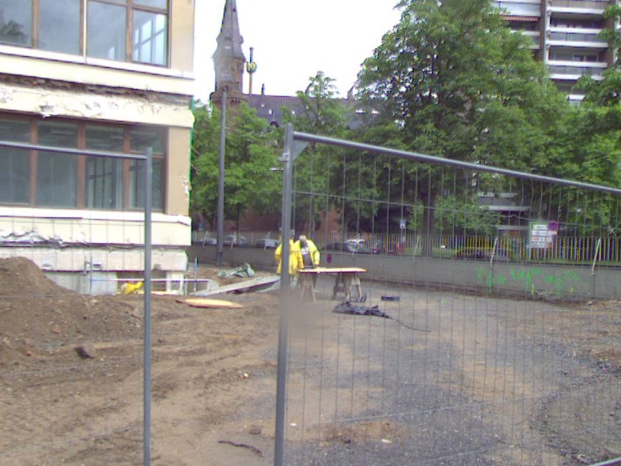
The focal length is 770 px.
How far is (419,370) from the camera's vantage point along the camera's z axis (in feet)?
30.9

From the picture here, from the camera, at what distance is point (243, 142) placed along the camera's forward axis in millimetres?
51371

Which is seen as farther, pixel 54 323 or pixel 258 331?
pixel 258 331

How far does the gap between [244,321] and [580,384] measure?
6769mm

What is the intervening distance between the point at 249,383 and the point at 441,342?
4885 mm

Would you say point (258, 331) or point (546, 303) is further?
point (546, 303)

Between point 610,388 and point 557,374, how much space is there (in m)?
0.91

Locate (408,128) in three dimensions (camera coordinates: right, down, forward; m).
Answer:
(4.24, -4.29, 33.65)

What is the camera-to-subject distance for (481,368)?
32.0 feet

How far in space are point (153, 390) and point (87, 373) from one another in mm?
1283

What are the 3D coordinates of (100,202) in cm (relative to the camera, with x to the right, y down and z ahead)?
(-613, -83, 2263)

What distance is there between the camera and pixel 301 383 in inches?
340

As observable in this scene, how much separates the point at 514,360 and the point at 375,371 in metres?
2.24

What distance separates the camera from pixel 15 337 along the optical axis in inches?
410

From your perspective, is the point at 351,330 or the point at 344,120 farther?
the point at 344,120

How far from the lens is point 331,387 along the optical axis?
323 inches

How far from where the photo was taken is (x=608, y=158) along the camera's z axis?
46.1 metres

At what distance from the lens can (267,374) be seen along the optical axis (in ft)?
29.0

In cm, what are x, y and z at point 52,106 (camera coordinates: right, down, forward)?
(-722, -339, 2174)

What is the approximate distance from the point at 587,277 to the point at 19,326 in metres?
16.1

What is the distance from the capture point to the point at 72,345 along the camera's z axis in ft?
32.0

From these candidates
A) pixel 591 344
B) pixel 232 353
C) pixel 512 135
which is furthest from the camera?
pixel 512 135

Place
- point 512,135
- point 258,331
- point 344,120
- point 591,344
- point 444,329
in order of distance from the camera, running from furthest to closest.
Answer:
point 344,120 > point 512,135 > point 444,329 > point 258,331 > point 591,344
